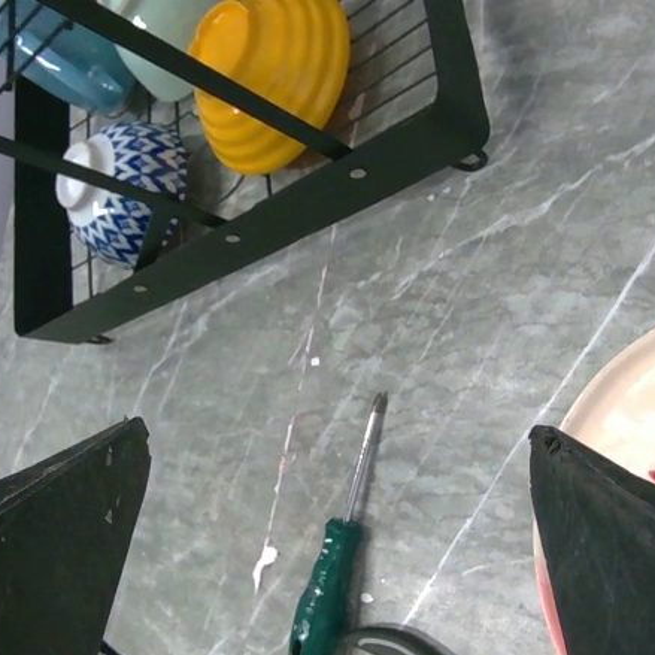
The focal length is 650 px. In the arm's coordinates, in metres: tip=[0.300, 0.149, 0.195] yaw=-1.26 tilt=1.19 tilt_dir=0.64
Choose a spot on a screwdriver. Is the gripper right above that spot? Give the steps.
Screwdriver: pixel (318, 625)
Spot straight below the gripper: (608, 461)
Offset right in the picture ~ -0.153 m
Offset up in the picture ~ -0.084 m
Picture right, in the arm's axes = (cos(yaw), sin(yaw)) = (cos(-1.26), sin(-1.26)) = (0.306, -0.952)
Picture up, in the arm's axes = (-sin(yaw), cos(yaw)) = (0.952, 0.306)
Move = offset right * picture right + offset up * picture up = -0.153 * (0.306, -0.952) + (-0.084) * (0.952, 0.306) = (-0.127, 0.120) m
New position = tip + move = (0.300, 0.149) + (-0.127, 0.120) = (0.173, 0.269) m
Distance to move = sqrt((-0.127)**2 + 0.120**2) = 0.175 m
Lined up (within 0.02 m)? 0.175 >= 0.02, so no
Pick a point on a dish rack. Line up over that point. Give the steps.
Dish rack: pixel (406, 130)
Spot straight below the gripper: (608, 461)
Offset right in the picture ~ -0.059 m
Offset up in the picture ~ 0.154 m
Picture right, in the arm's axes = (cos(yaw), sin(yaw)) = (cos(-1.26), sin(-1.26)) = (0.306, -0.952)
Picture up, in the arm's axes = (-sin(yaw), cos(yaw)) = (0.952, 0.306)
Move = offset right * picture right + offset up * picture up = -0.059 * (0.306, -0.952) + 0.154 * (0.952, 0.306) = (0.129, 0.103) m
New position = tip + move = (0.300, 0.149) + (0.129, 0.103) = (0.429, 0.252) m
Distance to move = sqrt(0.129**2 + 0.103**2) = 0.165 m
Lined up before moving (within 0.02 m)? 0.165 >= 0.02, so no
